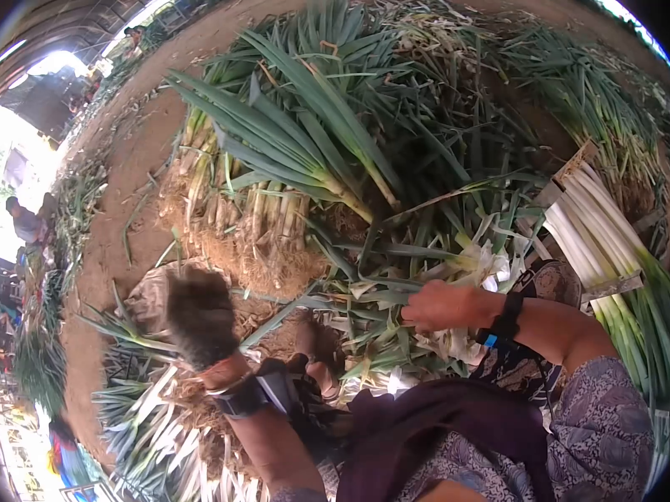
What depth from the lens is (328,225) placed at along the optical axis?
0.684 metres

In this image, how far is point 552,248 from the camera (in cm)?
58.3

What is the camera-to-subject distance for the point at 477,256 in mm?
545

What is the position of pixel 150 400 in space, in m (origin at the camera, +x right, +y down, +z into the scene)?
(-0.709, 0.571, 0.674)

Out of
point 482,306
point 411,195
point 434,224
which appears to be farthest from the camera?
point 411,195

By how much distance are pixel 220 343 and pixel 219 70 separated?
87.2cm

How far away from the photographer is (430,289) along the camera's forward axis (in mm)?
375

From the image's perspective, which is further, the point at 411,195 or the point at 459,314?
the point at 411,195

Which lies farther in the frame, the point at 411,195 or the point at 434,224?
the point at 411,195

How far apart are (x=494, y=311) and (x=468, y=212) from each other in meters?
0.413

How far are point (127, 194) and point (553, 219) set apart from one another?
2.040 m

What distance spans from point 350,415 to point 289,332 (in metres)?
0.422

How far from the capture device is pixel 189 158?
67.5 cm

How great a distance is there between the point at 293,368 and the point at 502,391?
0.379 metres

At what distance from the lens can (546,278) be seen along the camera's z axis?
0.891 feet

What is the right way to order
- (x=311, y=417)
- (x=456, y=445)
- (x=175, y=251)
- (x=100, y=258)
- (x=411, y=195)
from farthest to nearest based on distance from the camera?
(x=100, y=258)
(x=175, y=251)
(x=411, y=195)
(x=311, y=417)
(x=456, y=445)

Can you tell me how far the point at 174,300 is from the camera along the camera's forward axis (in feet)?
0.801

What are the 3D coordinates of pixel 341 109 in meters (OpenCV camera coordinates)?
(0.018, -0.331, 0.537)

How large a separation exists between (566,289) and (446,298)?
0.612 feet

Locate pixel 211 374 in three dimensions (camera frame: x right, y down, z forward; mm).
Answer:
(-131, 131, 230)

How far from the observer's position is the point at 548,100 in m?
0.679

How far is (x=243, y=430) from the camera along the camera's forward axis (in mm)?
232
